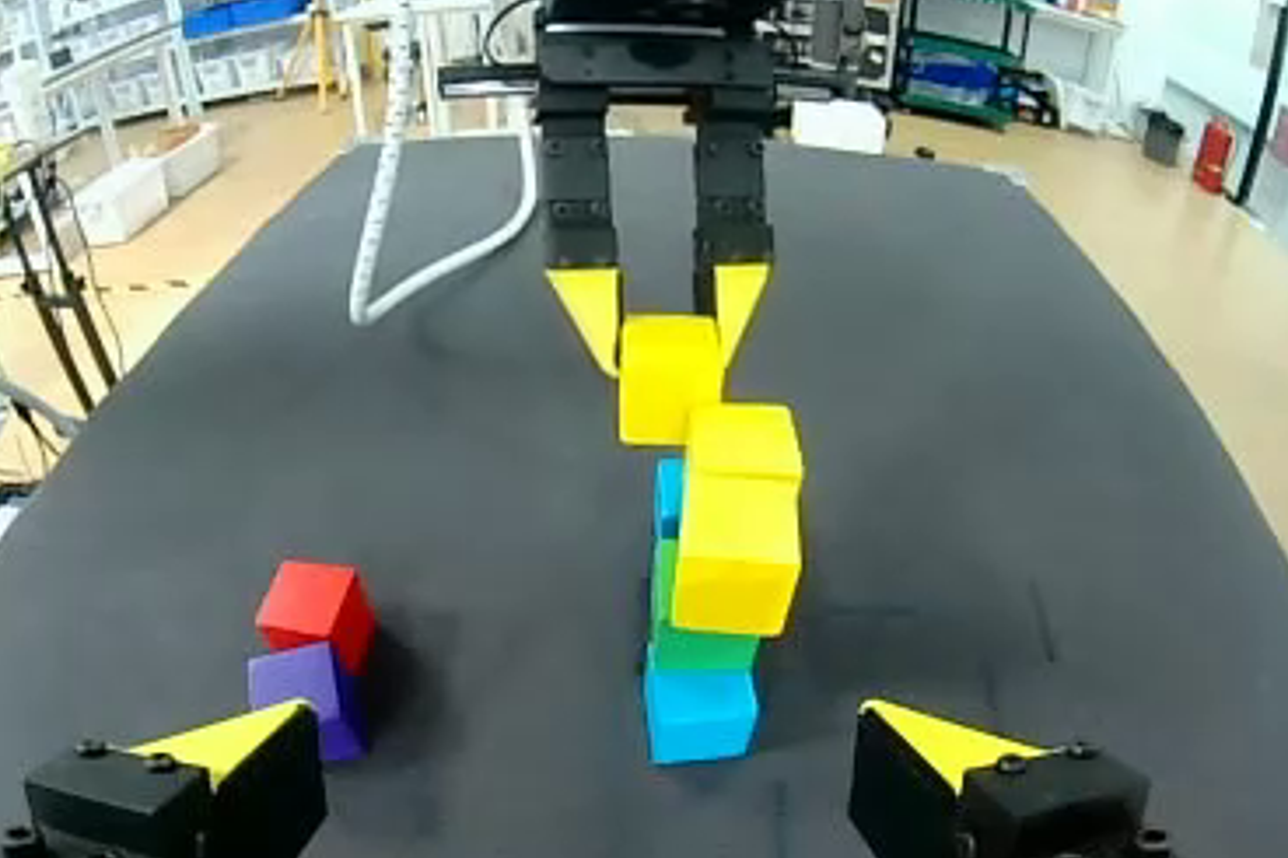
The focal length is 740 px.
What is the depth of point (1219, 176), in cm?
301.4
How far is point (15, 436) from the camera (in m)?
1.534
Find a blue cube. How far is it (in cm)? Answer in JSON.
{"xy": [698, 709], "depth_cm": 20.9}
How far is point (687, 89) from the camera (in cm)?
22.2
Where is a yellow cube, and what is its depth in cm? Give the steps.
Pixel: (673, 355)
Endpoints: (672, 316), (672, 443)
Apparent span = 443 - 316 = 127 px
True span ≈ 4.0 cm
Distance = focal length * true span / apparent span = 740 * 4.0 / 127 = 23.3 cm
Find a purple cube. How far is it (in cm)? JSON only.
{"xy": [299, 674], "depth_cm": 21.4}
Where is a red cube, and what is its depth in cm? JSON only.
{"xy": [316, 604], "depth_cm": 23.6}
